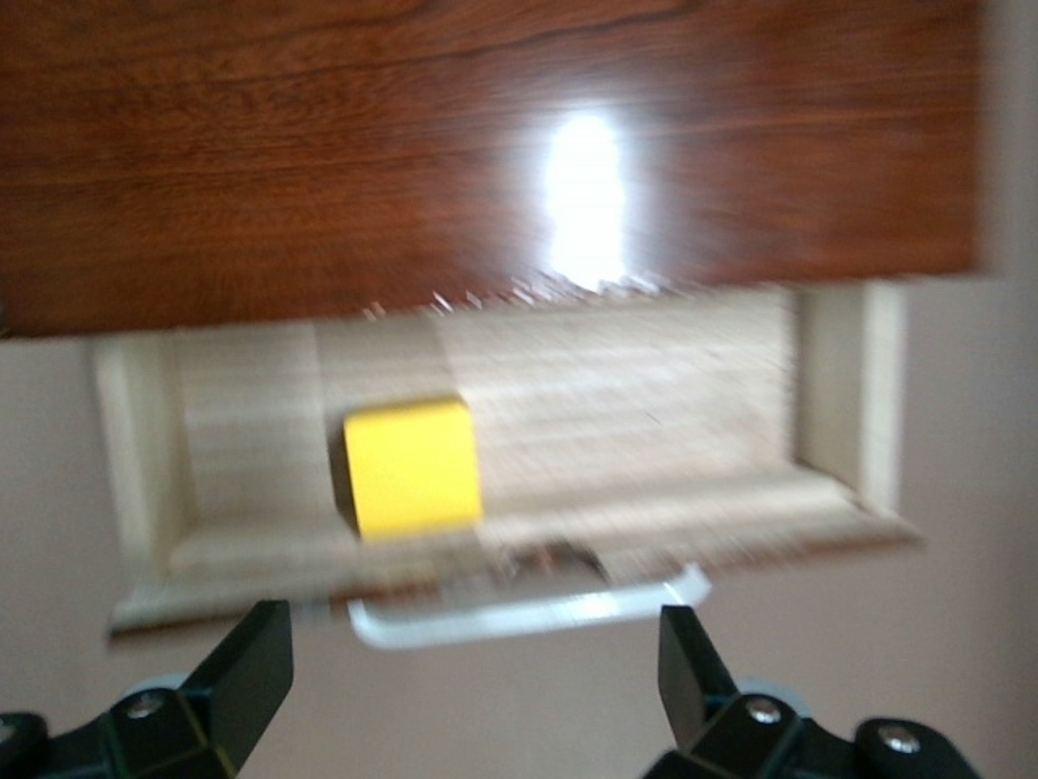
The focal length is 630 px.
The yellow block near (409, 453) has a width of 5.4 cm.
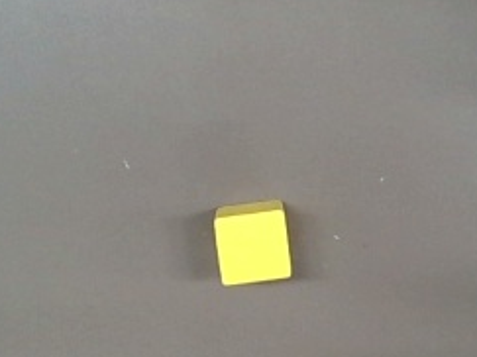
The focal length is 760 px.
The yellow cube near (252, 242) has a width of 4.9 cm.
